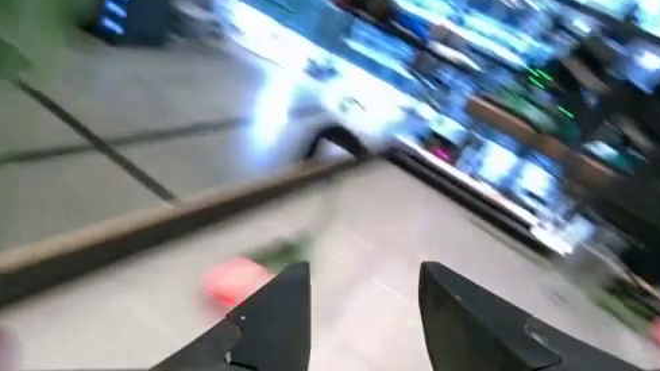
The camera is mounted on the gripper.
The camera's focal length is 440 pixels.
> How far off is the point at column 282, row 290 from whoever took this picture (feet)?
0.3
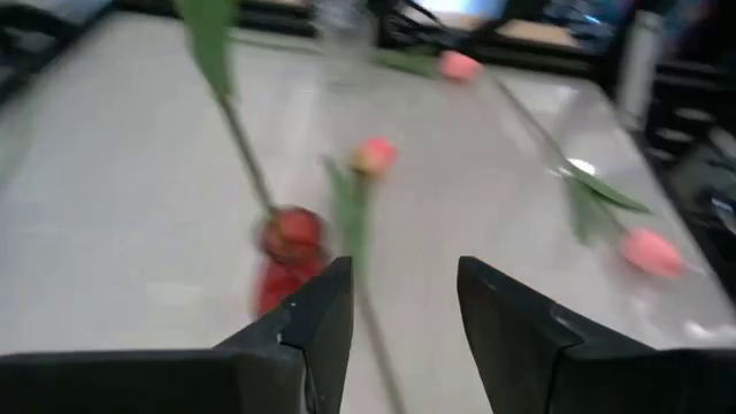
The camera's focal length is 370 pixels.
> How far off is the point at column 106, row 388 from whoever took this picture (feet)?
0.1
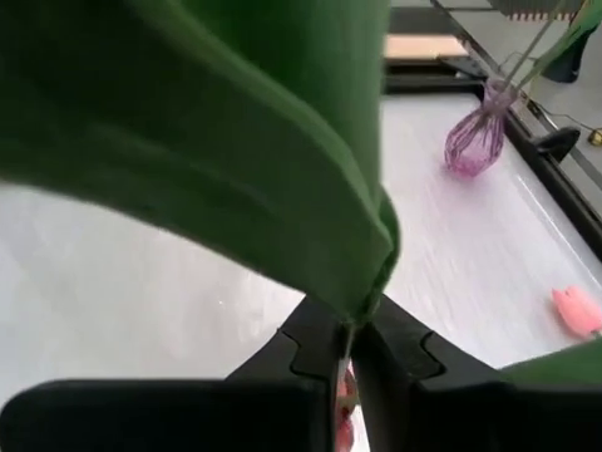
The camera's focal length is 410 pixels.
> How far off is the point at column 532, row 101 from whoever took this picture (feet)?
7.7
